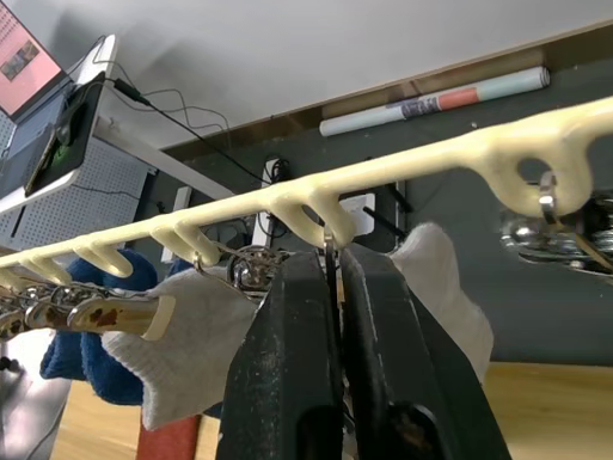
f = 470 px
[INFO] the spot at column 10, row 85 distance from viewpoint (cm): 118.3
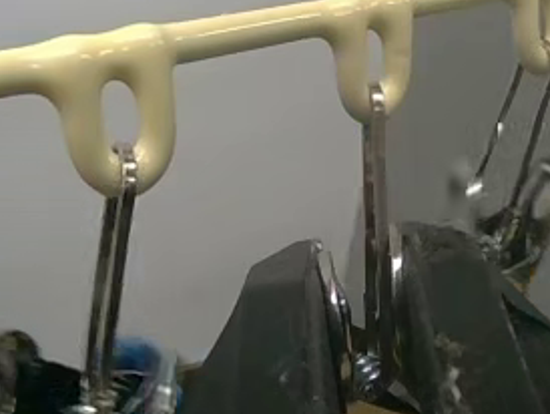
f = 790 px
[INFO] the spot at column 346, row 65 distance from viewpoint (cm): 10.7
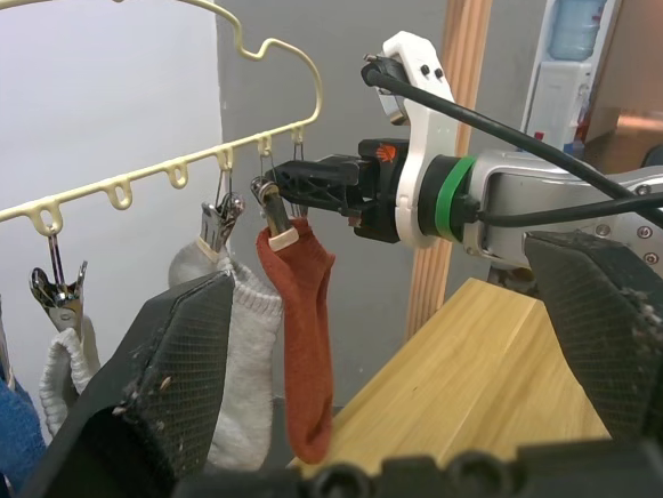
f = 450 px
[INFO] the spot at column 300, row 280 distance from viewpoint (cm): 29.3
